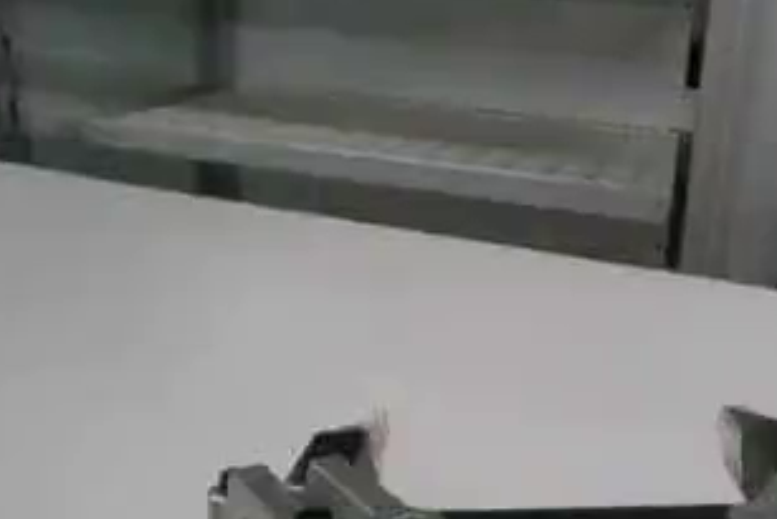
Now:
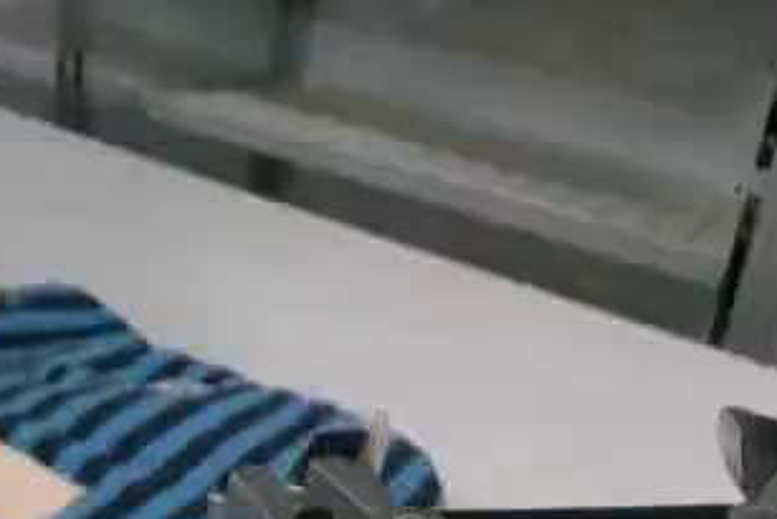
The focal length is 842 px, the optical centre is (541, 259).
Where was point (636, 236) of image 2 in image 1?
[582, 187]
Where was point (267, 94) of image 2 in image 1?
[202, 104]
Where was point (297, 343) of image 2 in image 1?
[295, 320]
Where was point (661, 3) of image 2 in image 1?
out of view
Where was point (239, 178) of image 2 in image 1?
[183, 186]
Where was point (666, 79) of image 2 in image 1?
[589, 34]
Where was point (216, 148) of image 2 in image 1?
[159, 164]
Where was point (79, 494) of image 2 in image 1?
moved
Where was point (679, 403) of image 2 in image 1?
[642, 321]
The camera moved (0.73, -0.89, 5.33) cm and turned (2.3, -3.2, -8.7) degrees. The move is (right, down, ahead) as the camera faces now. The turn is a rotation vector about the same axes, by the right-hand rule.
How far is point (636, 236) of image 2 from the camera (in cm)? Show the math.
Same point in image 1: (582, 187)
Lens distortion: small
Corrected for the turn = (582, 187) rotated by (-2.3, 3.2, 8.7) degrees = (637, 231)
Disparity in y = 231 − 236 = -5 px, too small to triangulate
Depth by eye ≈ 99.3 cm
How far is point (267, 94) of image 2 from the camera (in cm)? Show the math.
Same point in image 1: (202, 104)
Lens distortion: small
Corrected for the turn = (202, 104) rotated by (-2.3, 3.2, 8.7) degrees = (281, 97)
Disparity in x = 281 − 267 = 14 px
Pixels from centre = 281 − 541 = -260 px
Depth = (focal length × move right − pixels from centre × move ahead) / disparity = (842 × 0.73 − (-260) × 5.33) / 14 = (614.66 − (-1385.8)) / 14 = 2000.46 / 14 = 142.9 cm
